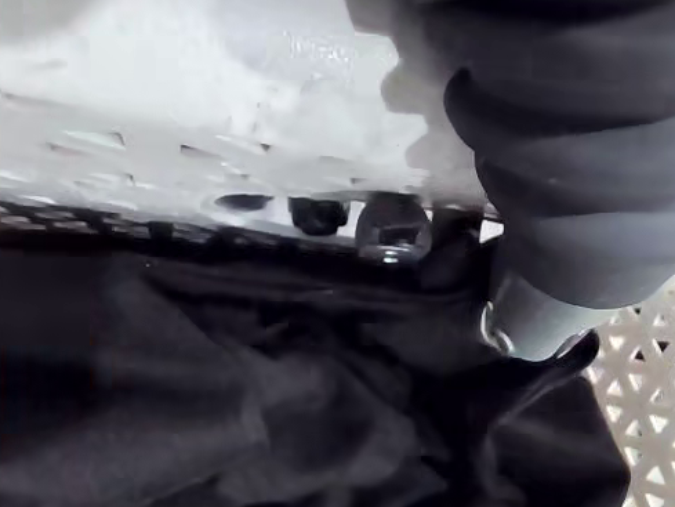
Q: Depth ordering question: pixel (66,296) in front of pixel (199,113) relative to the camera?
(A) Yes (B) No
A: B
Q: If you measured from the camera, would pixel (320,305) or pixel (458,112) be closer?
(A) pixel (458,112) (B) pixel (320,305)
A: A
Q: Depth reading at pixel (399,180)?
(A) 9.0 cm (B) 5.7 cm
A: A
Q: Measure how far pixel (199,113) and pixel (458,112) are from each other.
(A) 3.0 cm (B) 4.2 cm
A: B
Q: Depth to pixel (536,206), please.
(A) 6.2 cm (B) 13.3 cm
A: A
